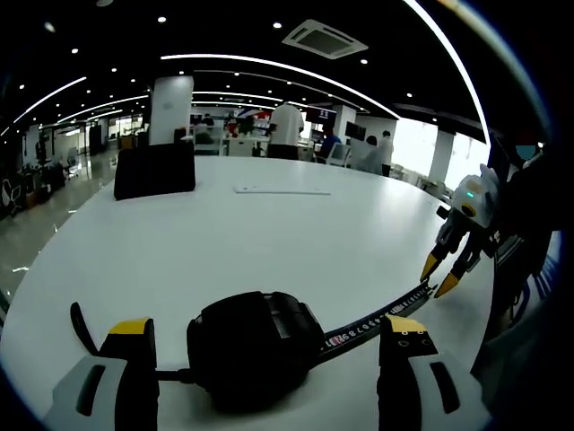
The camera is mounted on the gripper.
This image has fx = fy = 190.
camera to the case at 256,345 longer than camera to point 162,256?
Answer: no
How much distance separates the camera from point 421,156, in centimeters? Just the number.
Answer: 389.6
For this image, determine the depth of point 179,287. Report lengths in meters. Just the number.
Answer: 0.188
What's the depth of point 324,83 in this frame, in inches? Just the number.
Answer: 148.7
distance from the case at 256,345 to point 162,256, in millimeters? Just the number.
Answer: 215
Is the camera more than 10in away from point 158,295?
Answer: no
